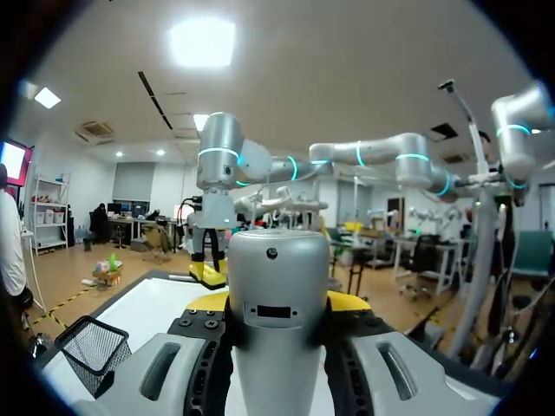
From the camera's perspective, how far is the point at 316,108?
240.4 cm

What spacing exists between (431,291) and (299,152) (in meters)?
3.97

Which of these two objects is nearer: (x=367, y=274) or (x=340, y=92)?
(x=340, y=92)

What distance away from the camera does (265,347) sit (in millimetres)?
69

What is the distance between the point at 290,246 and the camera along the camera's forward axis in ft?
0.24

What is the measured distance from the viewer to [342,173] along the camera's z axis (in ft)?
15.41

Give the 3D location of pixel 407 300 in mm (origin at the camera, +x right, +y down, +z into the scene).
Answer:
(1667, 1145, 1834)

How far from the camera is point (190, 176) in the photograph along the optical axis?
174.29 inches

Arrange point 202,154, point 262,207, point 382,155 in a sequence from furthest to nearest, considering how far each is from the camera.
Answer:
point 262,207
point 382,155
point 202,154

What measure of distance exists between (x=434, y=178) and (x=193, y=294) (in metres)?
0.88

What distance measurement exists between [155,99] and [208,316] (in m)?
3.06

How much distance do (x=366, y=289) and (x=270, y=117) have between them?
3136mm

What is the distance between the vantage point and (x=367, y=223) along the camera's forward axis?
4744 mm

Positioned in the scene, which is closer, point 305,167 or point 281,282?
point 281,282

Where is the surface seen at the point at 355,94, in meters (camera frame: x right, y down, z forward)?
(0.969, -1.582, 1.888)

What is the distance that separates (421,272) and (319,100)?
2847 millimetres

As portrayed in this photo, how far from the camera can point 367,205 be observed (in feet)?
15.68

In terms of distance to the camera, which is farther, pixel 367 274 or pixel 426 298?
pixel 367 274

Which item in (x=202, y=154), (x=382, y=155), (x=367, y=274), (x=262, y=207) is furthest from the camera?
(x=367, y=274)

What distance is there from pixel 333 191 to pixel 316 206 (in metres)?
2.87

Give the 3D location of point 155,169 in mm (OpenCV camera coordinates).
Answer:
(-3575, -1279, 4199)

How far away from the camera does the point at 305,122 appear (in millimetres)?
2863

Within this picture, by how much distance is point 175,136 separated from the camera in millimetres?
3204
